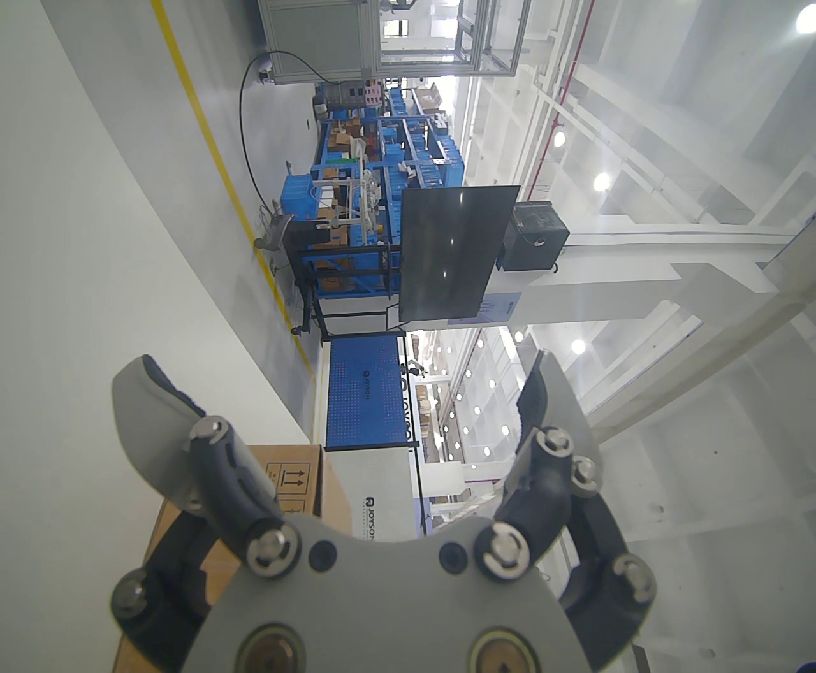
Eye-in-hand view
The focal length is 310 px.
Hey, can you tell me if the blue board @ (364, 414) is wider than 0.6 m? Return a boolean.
true
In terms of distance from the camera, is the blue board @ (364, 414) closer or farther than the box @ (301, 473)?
farther
